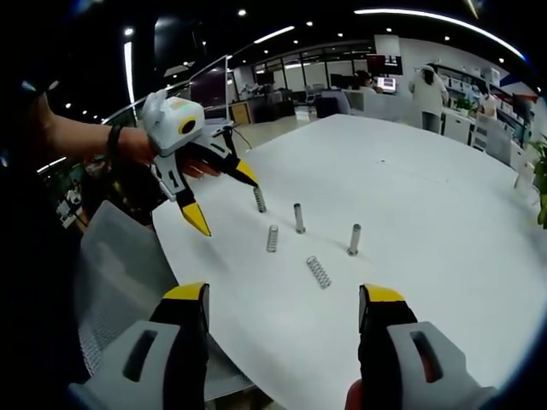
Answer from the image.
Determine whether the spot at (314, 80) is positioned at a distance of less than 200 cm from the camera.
no
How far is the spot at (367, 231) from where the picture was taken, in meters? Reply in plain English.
The z-distance from the camera to the spot at (367, 231) is 0.291 m.
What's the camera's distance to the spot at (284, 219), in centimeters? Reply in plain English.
Seen from the camera, the spot at (284, 219) lies at a depth of 35.6 cm.
